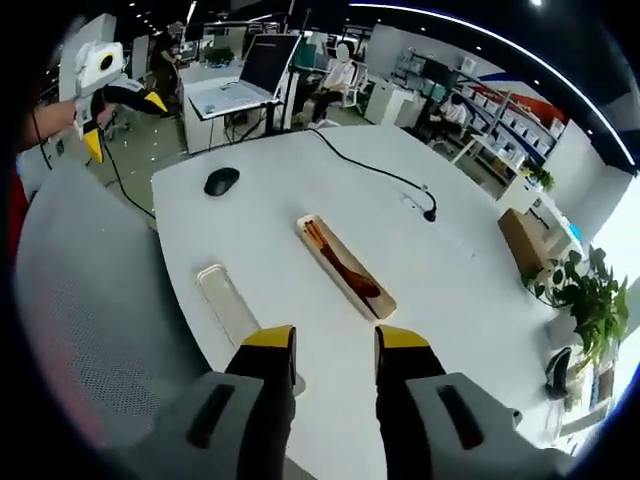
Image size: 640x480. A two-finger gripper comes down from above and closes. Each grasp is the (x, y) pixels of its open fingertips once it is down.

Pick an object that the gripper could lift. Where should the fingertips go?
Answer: [[309, 263], [346, 244]]

